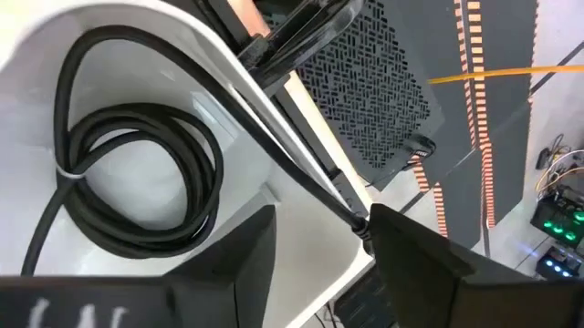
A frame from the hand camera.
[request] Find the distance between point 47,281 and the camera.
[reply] Roughly 4 cm
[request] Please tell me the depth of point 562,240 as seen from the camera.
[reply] Roughly 342 cm
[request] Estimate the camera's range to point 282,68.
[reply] Roughly 12 cm
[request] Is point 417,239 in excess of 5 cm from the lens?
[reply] Yes
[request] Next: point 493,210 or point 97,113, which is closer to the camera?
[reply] Point 97,113
